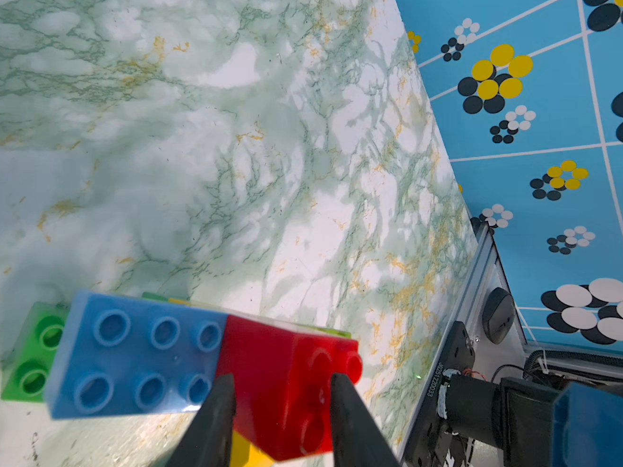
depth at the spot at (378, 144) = 0.381 metres
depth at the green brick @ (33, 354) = 0.118 metres
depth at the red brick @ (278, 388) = 0.091 metres
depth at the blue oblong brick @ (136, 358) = 0.091 metres
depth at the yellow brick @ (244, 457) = 0.203 metres
